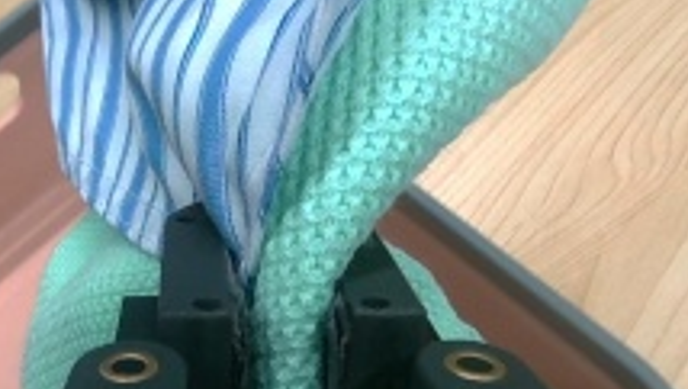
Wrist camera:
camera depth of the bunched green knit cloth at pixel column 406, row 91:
0.09 meters
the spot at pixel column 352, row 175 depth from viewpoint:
0.09 meters
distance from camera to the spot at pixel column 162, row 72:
0.10 meters
